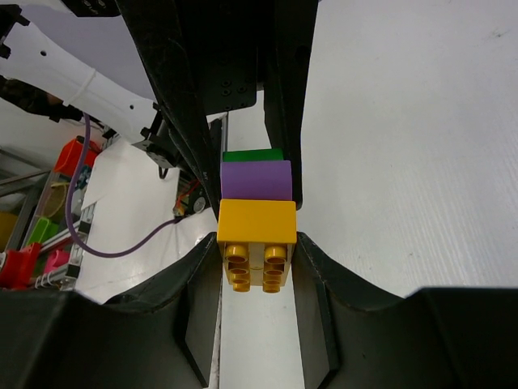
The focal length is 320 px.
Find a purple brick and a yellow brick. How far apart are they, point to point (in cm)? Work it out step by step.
Purple brick: pixel (256, 178), depth ≈ 14.2 cm
Yellow brick: pixel (256, 223), depth ≈ 12.8 cm
Gap across the image ≈ 1.8 cm
Depth gap = 14.2 - 12.8 = 1.4 cm
Distance = √(gap across the image² + depth gap²) = √(1.8² + 1.4²) = 2.3 cm
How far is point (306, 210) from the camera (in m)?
0.423
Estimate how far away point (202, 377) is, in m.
0.098
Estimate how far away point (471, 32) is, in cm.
37.2
